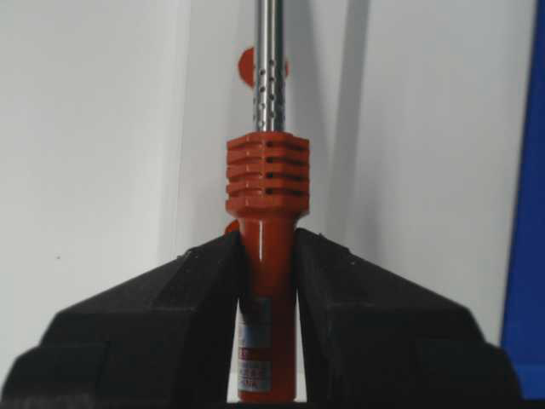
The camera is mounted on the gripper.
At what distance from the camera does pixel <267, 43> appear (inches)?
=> Roughly 6.2 inches.
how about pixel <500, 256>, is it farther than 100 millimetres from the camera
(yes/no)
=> Yes
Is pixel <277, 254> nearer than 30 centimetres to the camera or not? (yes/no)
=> Yes
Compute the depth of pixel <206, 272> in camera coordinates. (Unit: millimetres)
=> Close to 106 millimetres.
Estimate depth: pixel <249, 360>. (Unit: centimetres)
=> Roughly 14.9 centimetres from the viewpoint.
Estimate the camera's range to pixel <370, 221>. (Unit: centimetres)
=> 21.6 centimetres.
